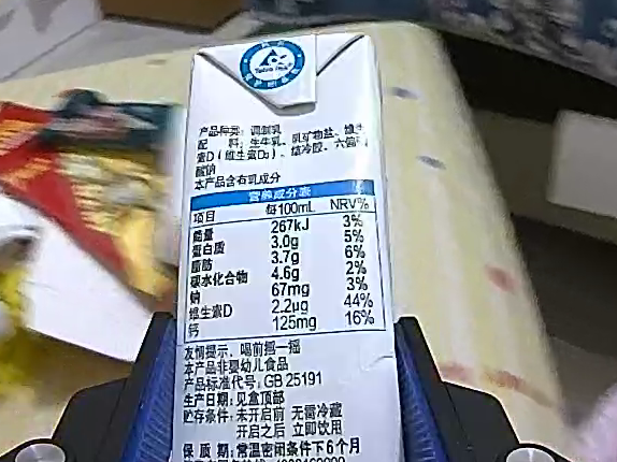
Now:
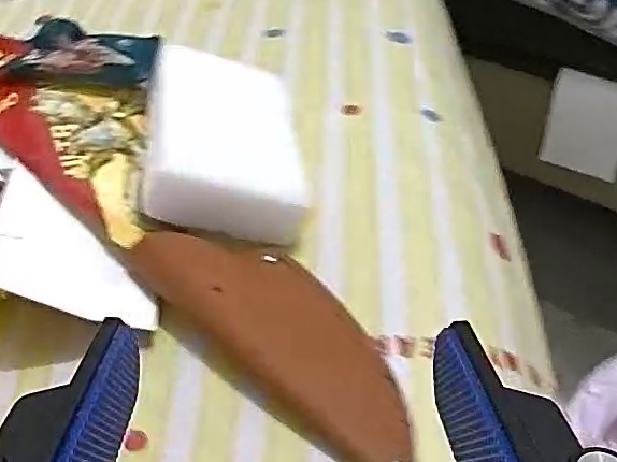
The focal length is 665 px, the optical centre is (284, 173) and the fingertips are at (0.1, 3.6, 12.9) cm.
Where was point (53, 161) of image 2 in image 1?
[80, 218]
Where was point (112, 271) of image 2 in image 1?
[138, 314]
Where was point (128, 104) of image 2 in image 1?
[149, 166]
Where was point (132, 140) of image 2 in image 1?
[154, 197]
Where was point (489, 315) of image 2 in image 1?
[492, 343]
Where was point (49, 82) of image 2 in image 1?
[75, 147]
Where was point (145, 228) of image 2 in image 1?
[167, 275]
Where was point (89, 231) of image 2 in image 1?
[116, 280]
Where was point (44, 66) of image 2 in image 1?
[70, 133]
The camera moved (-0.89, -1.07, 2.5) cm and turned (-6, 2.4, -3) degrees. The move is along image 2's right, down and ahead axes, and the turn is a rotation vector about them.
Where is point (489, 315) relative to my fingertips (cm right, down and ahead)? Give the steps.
Match in image 1: (492, 343)
Lens distortion: too large to triangulate
Depth ≈ 27.3 cm
Right of the camera ≈ 8.8 cm
Down from the camera ≈ 6.1 cm
From the fingertips = (right, down, depth) - fingertips = (8.8, 6.1, 27.3) - (0.1, 3.6, 12.9) = (8.7, 2.5, 14.4) cm
Would closing now pinch that exact spot? no
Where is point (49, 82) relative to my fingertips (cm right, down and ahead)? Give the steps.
Match in image 1: (75, 147)
Lens distortion: too large to triangulate
Depth ≈ 31.9 cm
Right of the camera ≈ -11.9 cm
Down from the camera ≈ -4.6 cm
From the fingertips = (right, down, depth) - fingertips = (-11.9, -4.6, 31.9) - (0.1, 3.6, 12.9) = (-12.0, -8.2, 19.0) cm
Would closing now pinch that exact spot? no
